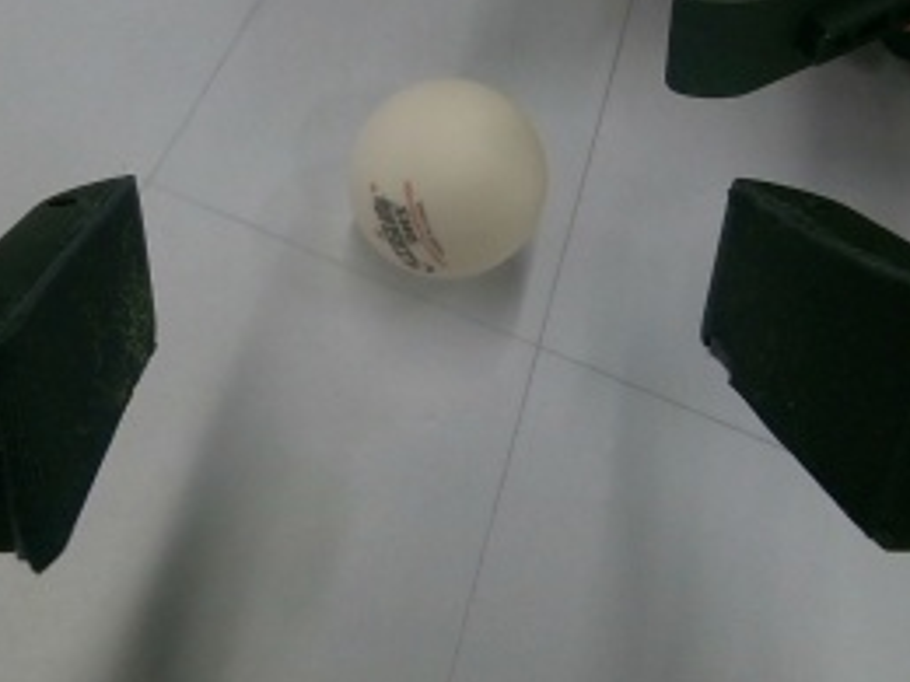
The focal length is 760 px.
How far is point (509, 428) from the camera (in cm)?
15.6
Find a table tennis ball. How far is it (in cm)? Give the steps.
Location: (449, 159)
Edges: (448, 82), (448, 278)
Span in the image = 278 - 82 = 196 px
Physical span ≈ 3.7 cm
Depth = focal length · physical span / span in the image = 760 · 3.7 / 196 = 14.3 cm
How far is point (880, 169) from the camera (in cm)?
21.3
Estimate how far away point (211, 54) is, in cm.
18.3
